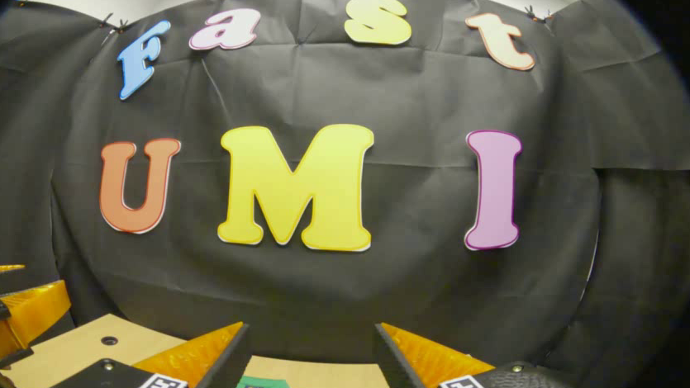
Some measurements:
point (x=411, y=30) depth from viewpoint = 0.667 meters
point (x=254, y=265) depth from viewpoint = 0.565 meters
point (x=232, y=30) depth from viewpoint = 0.643 meters
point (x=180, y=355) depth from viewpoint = 0.080 meters
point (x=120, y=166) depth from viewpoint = 0.570 meters
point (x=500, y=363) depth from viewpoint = 0.542 meters
